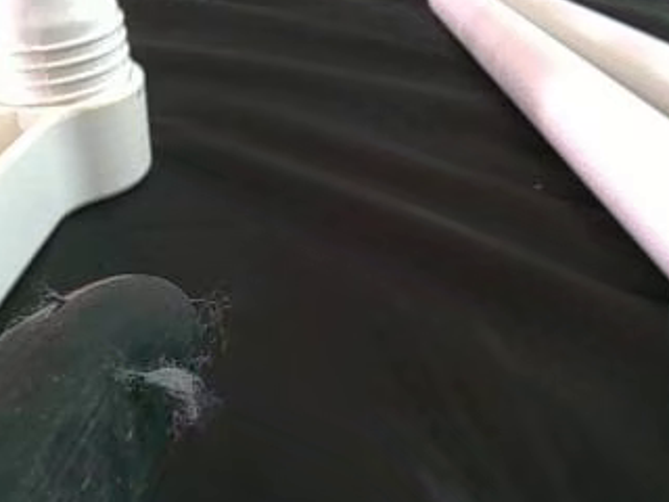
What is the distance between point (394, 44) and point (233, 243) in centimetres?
20.1

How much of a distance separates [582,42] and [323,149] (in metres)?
0.130

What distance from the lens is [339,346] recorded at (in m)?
0.237

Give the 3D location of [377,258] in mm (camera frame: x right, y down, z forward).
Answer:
(14, 2, 275)

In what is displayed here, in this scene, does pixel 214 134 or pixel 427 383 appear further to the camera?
pixel 214 134

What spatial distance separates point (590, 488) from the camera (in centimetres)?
19.0

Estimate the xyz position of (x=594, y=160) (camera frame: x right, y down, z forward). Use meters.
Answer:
(0.088, -0.031, 0.281)

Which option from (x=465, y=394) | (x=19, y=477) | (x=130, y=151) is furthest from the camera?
(x=130, y=151)

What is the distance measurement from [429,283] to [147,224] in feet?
0.346

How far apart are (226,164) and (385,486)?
0.176m

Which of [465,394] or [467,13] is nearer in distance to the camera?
[465,394]

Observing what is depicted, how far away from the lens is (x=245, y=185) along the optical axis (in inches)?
12.63

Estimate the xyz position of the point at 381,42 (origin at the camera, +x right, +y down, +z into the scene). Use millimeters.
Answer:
(25, -111, 448)

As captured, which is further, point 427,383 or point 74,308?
point 427,383

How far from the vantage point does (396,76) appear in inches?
16.08

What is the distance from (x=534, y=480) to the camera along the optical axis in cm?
19.3

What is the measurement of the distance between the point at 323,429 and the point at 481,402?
0.137ft

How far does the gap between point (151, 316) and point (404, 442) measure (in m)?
0.128

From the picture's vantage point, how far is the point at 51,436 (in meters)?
0.069

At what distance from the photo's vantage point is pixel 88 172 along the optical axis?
0.303 metres

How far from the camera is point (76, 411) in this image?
72mm

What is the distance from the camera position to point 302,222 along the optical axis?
29.8 centimetres

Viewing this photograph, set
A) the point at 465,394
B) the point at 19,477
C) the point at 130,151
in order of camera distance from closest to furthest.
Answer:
the point at 19,477
the point at 465,394
the point at 130,151
